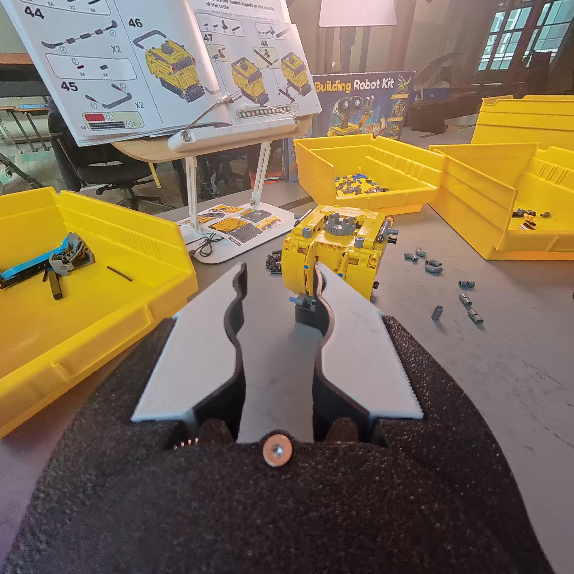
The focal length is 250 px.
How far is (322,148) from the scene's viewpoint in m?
0.649

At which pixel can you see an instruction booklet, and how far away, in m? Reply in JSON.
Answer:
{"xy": [167, 63], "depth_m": 0.279}

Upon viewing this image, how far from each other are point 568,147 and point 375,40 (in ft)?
1.635

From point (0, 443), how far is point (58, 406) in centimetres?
3.8

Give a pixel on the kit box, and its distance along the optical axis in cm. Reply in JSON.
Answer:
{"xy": [361, 102], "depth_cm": 62.0}

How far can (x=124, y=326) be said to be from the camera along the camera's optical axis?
0.224 m

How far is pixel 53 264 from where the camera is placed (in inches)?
13.56

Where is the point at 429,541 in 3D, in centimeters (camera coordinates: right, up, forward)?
(2.3, -4.1, 4.0)

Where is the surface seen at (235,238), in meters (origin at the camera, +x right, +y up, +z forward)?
(-0.087, 0.082, 0.427)

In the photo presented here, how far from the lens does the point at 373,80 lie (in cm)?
59.8

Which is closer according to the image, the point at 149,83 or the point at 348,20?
the point at 149,83

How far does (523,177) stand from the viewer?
20.83 inches

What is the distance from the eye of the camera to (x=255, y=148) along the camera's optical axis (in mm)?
2204

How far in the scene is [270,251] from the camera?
0.408 metres

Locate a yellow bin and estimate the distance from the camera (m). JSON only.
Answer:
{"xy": [82, 299], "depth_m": 0.316}

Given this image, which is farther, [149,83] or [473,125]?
[473,125]

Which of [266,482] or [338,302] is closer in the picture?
[266,482]

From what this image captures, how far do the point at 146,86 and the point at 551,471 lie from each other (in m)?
0.483

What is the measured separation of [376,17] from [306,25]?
0.158m

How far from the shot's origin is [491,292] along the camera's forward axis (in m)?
0.315
